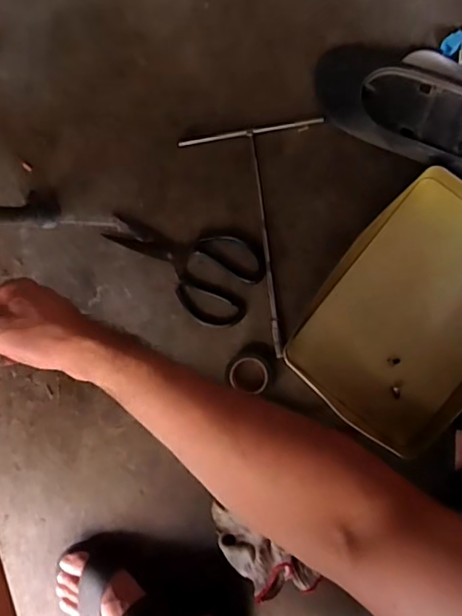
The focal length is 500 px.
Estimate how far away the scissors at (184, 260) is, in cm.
67.1
